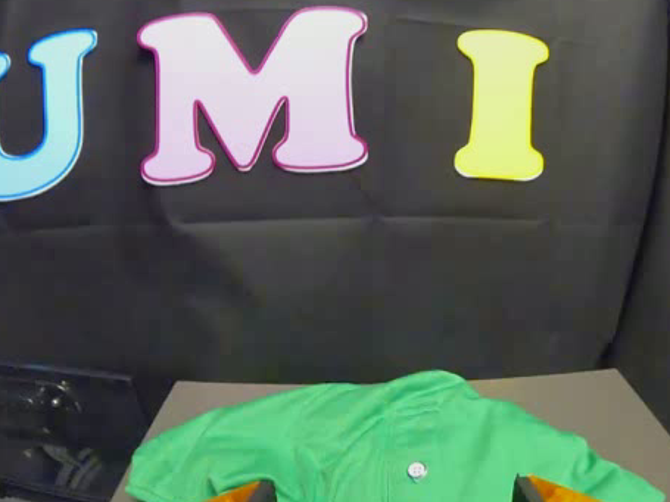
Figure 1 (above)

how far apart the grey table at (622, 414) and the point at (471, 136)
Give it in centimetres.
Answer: 57.6 cm.
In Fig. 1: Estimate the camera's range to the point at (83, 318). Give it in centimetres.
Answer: 75.7 cm.
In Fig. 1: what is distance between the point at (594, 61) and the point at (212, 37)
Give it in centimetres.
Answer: 64.3 cm.
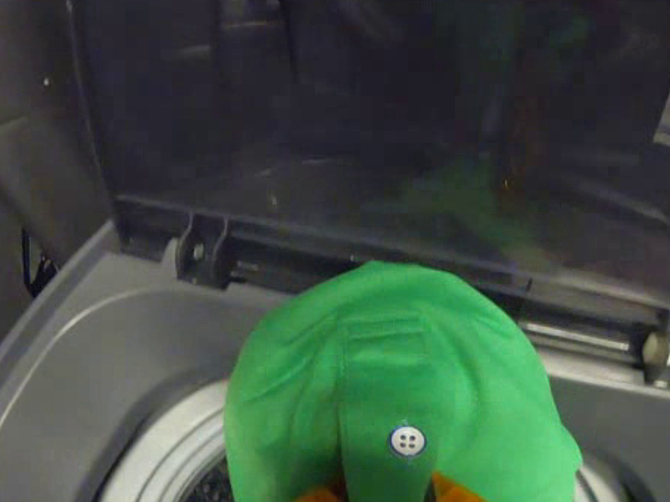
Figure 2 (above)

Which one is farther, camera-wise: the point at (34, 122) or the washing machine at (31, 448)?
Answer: The point at (34, 122).
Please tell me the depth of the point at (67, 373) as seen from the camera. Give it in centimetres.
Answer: 20.7 cm.
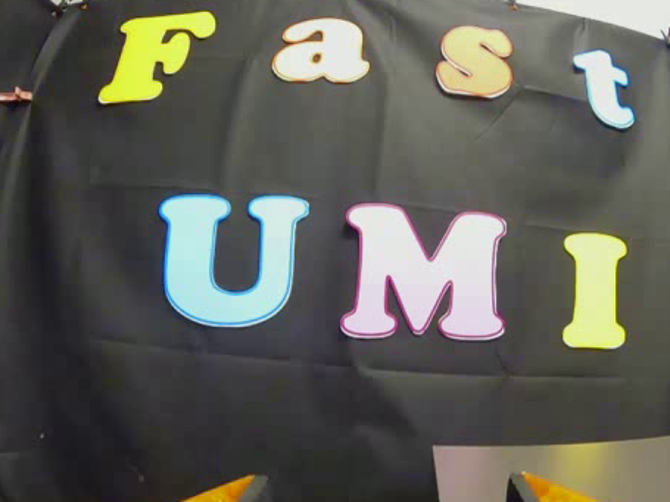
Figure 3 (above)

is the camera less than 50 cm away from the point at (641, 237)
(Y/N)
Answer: N.
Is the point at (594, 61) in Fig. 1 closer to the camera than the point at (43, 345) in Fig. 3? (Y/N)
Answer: Y.
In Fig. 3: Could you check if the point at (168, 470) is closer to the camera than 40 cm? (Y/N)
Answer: N.
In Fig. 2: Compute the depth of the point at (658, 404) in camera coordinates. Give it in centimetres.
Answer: 15.9 cm.
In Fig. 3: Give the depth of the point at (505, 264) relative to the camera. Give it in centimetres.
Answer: 98.6 cm.
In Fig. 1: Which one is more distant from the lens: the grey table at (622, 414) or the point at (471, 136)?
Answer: The point at (471, 136).
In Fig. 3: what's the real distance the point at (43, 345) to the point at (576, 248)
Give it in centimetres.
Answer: 123.9 cm.
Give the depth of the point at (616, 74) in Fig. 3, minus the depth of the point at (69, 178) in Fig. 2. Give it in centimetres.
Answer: 36.2 cm.
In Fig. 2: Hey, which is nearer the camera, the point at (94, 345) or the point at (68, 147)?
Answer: The point at (94, 345).
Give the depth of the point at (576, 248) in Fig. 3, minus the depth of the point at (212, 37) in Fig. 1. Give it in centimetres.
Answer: 32.6 cm.
